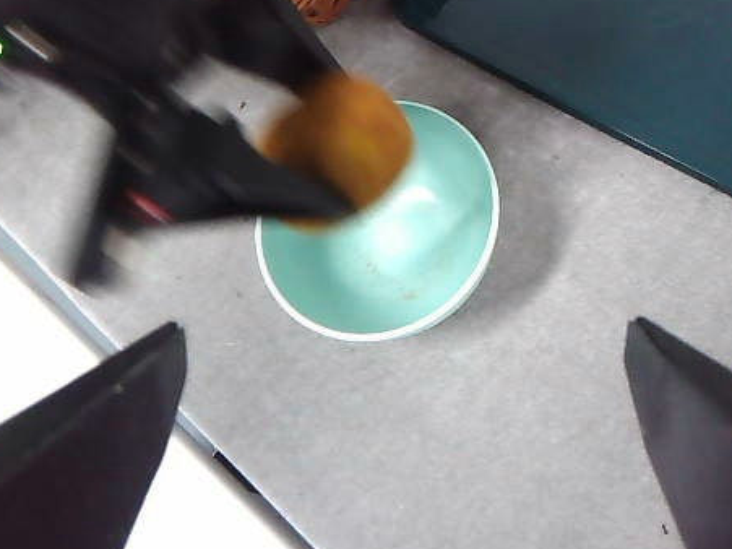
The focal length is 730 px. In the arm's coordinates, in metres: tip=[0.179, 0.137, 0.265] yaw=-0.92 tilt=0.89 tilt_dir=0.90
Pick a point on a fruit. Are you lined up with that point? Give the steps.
Fruit: pixel (341, 140)
Spot straight below the gripper: (561, 477)
Error right in the image ≈ -0.055 m
Error up in the image ≈ 0.104 m
Image right, in the arm's axes = (cos(yaw), sin(yaw)) = (cos(-0.92), sin(-0.92)) = (0.606, -0.796)
Image up, in the arm's axes = (-sin(yaw), cos(yaw)) = (0.796, 0.606)
Move = error right × image right + error up × image up = -0.055 × (0.606, -0.796) + 0.104 × (0.796, 0.606) = (0.049, 0.107) m
Target = tip + move = (0.179, 0.137) + (0.049, 0.107) = (0.228, 0.244) m
Length of the move = √(0.049² + 0.107²) = 0.118 m
Lined up (within 0.02 m)? 0.118 ≥ 0.02, so no
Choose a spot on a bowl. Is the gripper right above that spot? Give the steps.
Bowl: pixel (434, 252)
Spot straight below the gripper: (561, 477)
Error right in the image ≈ -0.055 m
Error up in the image ≈ 0.110 m
Image right, in the arm's axes = (cos(yaw), sin(yaw)) = (cos(-0.92), sin(-0.92)) = (0.606, -0.796)
Image up, in the arm's axes = (-sin(yaw), cos(yaw)) = (0.796, 0.606)
Move = error right × image right + error up × image up = -0.055 × (0.606, -0.796) + 0.110 × (0.796, 0.606) = (0.054, 0.110) m
Target = tip + move = (0.179, 0.137) + (0.054, 0.110) = (0.233, 0.247) m
Length of the move = √(0.054² + 0.110²) = 0.123 m
Lined up (within 0.02 m)? 0.123 ≥ 0.02, so no
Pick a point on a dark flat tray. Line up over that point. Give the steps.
Dark flat tray: pixel (653, 8)
Spot straight below the gripper: (561, 477)
Error right in the image ≈ 0.074 m
Error up in the image ≈ 0.238 m
Image right, in the arm's axes = (cos(yaw), sin(yaw)) = (cos(-0.92), sin(-0.92)) = (0.606, -0.796)
Image up, in the arm's axes = (-sin(yaw), cos(yaw)) = (0.796, 0.606)
Move = error right × image right + error up × image up = 0.074 × (0.606, -0.796) + 0.238 × (0.796, 0.606) = (0.234, 0.085) m
Target = tip + move = (0.179, 0.137) + (0.234, 0.085) = (0.413, 0.222) m
Length of the move = √(0.234² + 0.085²) = 0.249 m
Lined up before the move (within 0.02 m)? 0.249 ≥ 0.02, so no
